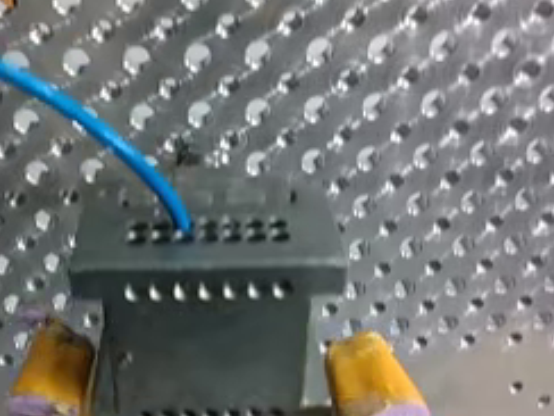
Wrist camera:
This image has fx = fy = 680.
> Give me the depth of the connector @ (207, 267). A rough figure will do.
12 cm
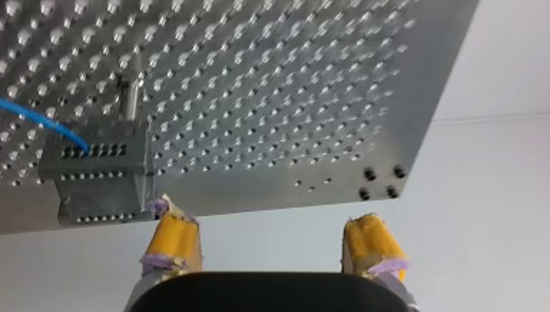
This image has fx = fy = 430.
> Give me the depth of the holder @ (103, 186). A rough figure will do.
20 cm
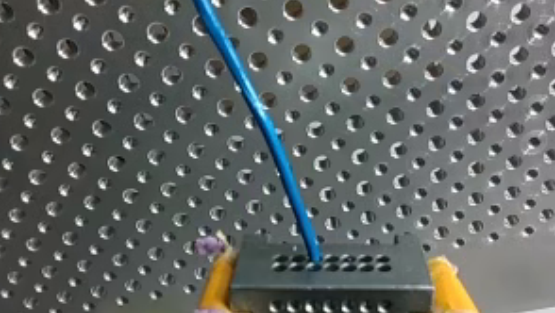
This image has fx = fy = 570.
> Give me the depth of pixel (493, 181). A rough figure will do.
30 cm
